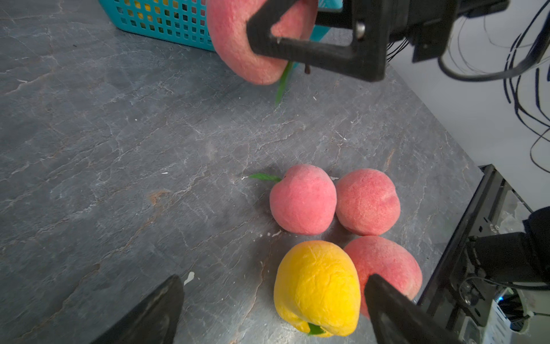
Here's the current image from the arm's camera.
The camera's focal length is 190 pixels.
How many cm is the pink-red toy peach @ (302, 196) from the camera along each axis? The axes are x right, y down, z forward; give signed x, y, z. (2.8, 2.0, 18.4)
